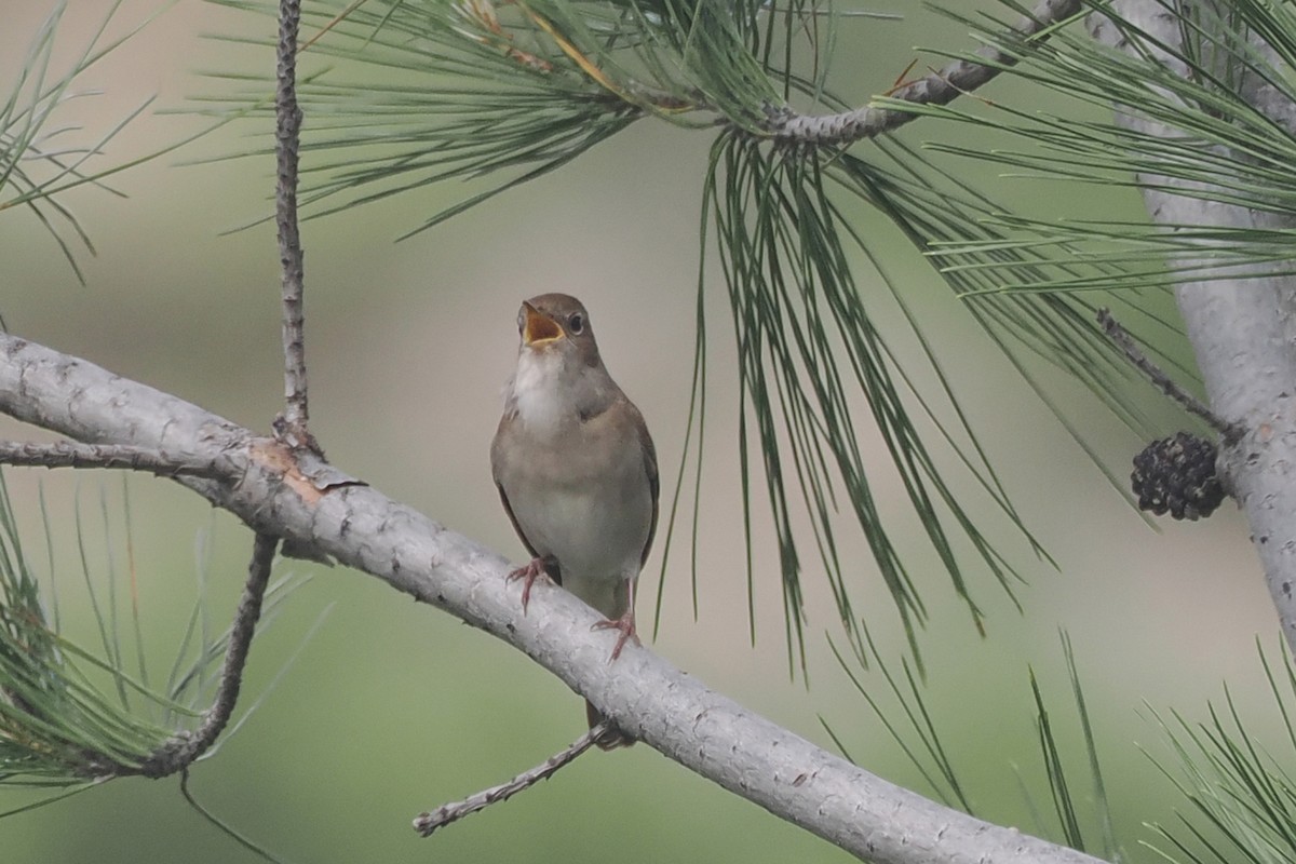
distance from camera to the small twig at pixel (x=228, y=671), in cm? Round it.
The range from the camera to the small twig at pixel (x=228, y=671) is 66 cm.

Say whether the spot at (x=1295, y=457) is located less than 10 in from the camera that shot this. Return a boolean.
False

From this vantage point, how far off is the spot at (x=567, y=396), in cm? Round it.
Relative to the camera, the spot at (x=567, y=396) sits at a depth of 93 cm.

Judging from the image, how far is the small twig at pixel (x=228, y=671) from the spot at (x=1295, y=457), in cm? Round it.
The small twig at pixel (x=228, y=671) and the spot at (x=1295, y=457) sit about 30 cm from each other.

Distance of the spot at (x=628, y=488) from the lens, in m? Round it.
The spot at (x=628, y=488) lies at roughly 0.95 m from the camera.

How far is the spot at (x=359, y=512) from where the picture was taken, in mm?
Looking through the camera, the spot at (x=359, y=512) is about 668 mm away.

